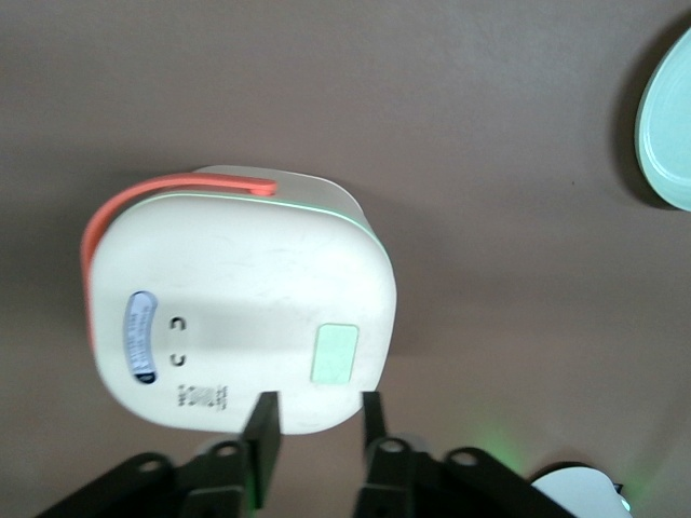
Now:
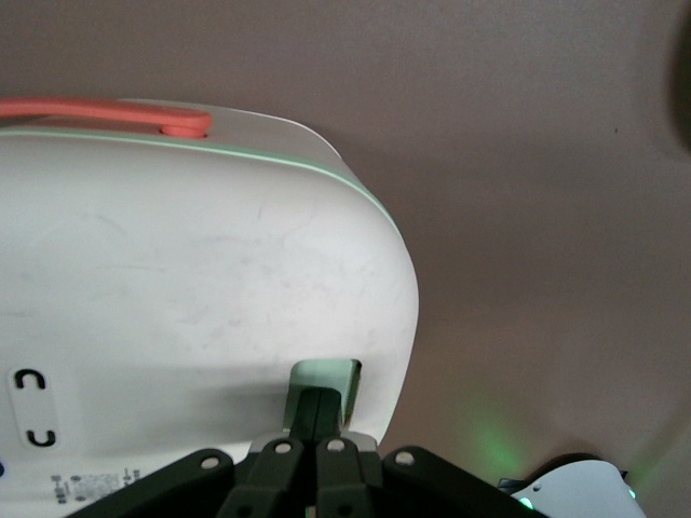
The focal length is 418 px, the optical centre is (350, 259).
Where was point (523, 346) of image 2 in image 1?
[511, 357]
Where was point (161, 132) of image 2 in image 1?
[249, 192]
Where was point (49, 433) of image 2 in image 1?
[182, 357]
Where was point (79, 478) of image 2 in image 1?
[193, 388]
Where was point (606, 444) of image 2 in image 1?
[597, 454]
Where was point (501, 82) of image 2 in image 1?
[478, 149]
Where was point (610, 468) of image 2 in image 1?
[602, 477]
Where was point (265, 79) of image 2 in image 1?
[307, 149]
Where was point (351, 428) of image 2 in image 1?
[355, 373]
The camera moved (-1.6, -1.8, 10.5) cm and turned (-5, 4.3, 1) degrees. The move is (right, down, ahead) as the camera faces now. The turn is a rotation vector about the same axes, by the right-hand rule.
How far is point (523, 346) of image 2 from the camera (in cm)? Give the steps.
In image 1: (511, 357)
Lens distortion: small
With the camera's turn undone = (511, 357) rotated by (5, -4.3, -1) degrees = (475, 315)
Parallax in x = 475 - 523 = -48 px
Pixels from centre = 475 - 350 = 125 px
Depth = (focal length × move right - pixels from centre × move ahead) / parallax = (418 × (-1.6) - 125 × 10.5) / (-48) = (-668.8 - 1312.5) / (-48) = -1981.3 / (-48) = 41.3 cm
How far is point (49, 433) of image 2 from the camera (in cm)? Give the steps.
In image 1: (182, 357)
Lens distortion: small
With the camera's turn undone = (182, 357) rotated by (5, -4.3, -1) degrees = (149, 325)
Parallax in y = 325 - 433 = -108 px
Pixels from centre = 325 - 259 = 66 px
Depth = (focal length × move down - pixels from centre × move ahead) / parallax = (418 × (-1.8) - 66 × 10.5) / (-108) = (-752.4 - 693) / (-108) = -1445.4 / (-108) = 13.4 cm
